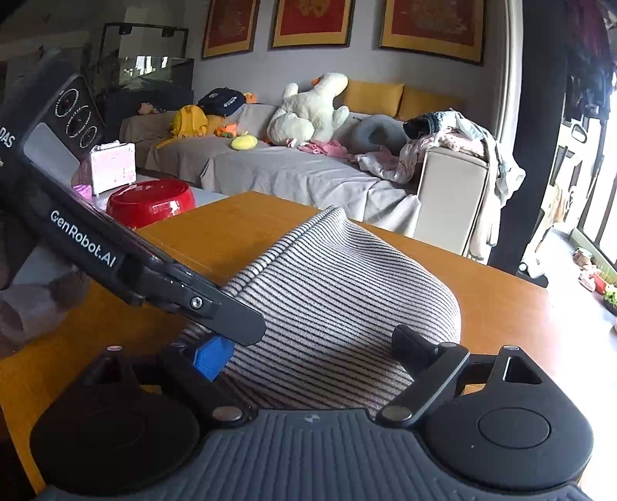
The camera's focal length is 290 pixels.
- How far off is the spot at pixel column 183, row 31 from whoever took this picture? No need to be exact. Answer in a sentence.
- The spot at pixel column 183, row 31 sits 204 cm from the camera.
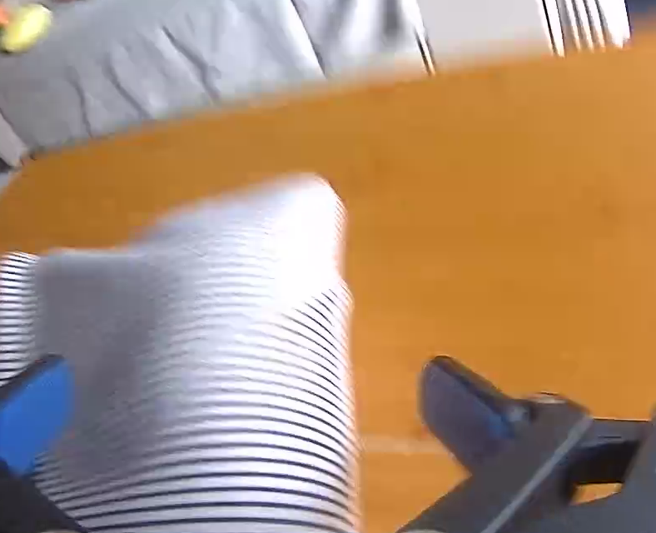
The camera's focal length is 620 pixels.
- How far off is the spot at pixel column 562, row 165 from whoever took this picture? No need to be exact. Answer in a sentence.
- The spot at pixel column 562, row 165 sits 27 cm from the camera.
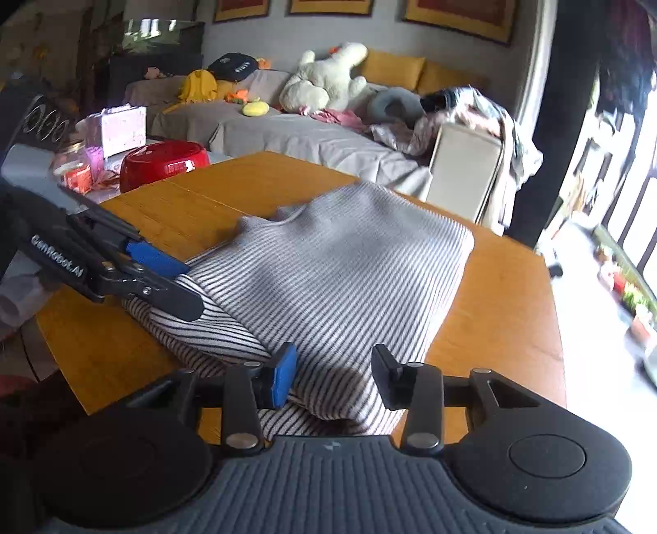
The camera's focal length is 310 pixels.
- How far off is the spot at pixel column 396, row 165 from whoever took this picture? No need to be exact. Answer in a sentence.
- The spot at pixel column 396, row 165 sits 108 cm from the camera.
